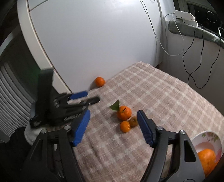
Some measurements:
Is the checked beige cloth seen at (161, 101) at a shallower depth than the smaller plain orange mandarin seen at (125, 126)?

no

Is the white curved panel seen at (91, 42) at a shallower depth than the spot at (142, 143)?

no

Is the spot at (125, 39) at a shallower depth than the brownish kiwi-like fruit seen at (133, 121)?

no

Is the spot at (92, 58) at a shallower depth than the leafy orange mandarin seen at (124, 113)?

no

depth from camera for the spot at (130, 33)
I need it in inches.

12.6 in

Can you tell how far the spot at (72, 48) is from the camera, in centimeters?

23.8 cm

